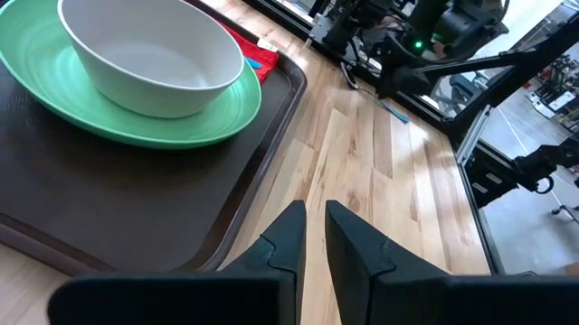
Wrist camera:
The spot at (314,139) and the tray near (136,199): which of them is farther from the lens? The spot at (314,139) sits farther back.
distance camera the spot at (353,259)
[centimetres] 7.2 cm.
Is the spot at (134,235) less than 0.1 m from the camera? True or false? False.
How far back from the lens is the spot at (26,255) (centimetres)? About 19.0 cm from the camera.
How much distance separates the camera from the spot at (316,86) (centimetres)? Close to 55.6 cm.
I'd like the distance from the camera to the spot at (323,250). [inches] It's about 12.4 in away.
